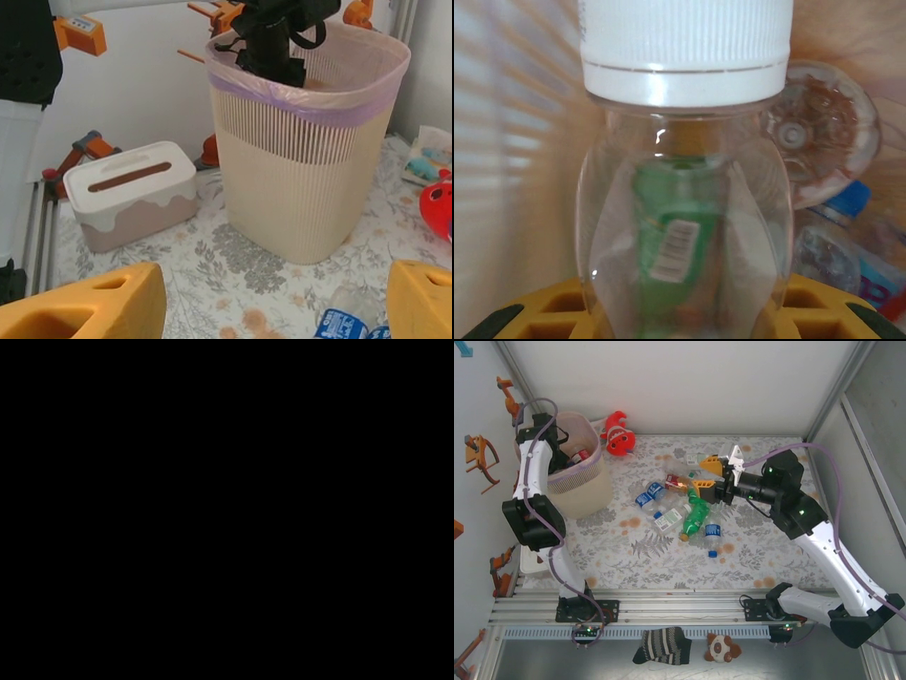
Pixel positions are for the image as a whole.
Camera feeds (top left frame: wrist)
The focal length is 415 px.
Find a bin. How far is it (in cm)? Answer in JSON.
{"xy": [305, 185], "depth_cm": 52.9}
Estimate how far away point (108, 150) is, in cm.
78.2
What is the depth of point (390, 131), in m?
1.045
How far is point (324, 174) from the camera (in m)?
0.518
